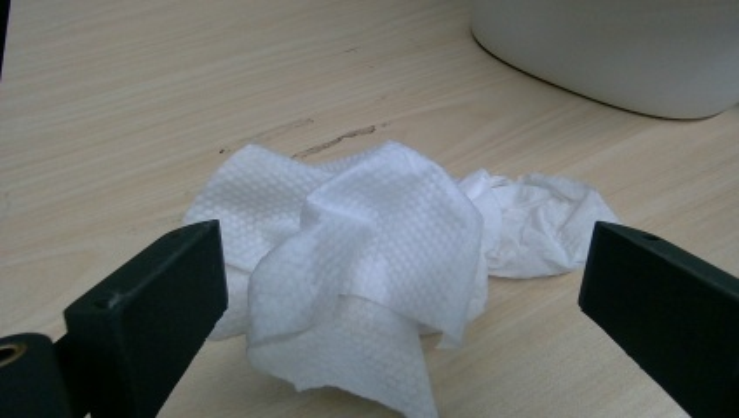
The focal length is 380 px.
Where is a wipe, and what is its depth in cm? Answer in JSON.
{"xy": [368, 241], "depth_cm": 14.9}
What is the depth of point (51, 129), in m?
0.231
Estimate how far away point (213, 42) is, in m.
0.282
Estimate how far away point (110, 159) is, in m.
0.214
